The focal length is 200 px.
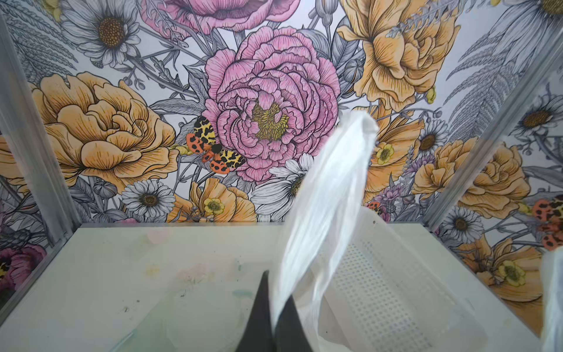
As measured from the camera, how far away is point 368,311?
0.449 metres

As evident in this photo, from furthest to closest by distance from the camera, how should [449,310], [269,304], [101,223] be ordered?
[101,223] > [449,310] > [269,304]

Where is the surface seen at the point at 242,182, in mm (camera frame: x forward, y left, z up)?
(566, 90, -36)

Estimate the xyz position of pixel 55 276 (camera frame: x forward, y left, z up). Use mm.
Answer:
(400, 442, -203)

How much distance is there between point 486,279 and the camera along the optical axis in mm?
641

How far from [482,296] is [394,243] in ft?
0.965

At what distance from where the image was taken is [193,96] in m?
0.437

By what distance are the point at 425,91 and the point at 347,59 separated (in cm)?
25.2

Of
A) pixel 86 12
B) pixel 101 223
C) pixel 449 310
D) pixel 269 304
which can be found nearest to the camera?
pixel 269 304

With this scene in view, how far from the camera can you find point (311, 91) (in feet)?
1.573

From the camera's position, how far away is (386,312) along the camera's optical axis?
45.5 centimetres

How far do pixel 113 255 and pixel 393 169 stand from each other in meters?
0.806

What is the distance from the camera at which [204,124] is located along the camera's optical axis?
0.470 metres

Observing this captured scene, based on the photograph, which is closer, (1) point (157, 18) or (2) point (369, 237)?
(1) point (157, 18)

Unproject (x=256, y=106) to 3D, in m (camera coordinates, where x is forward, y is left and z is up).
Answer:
(0.471, 0.043, 0.140)

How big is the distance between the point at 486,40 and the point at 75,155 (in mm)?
1023

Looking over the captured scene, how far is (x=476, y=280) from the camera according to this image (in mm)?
587

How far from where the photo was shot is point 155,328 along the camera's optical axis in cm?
36.2

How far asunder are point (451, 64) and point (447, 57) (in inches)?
1.05

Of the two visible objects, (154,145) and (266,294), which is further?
(154,145)

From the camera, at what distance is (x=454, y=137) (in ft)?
2.069

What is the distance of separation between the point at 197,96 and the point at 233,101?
3.08 inches
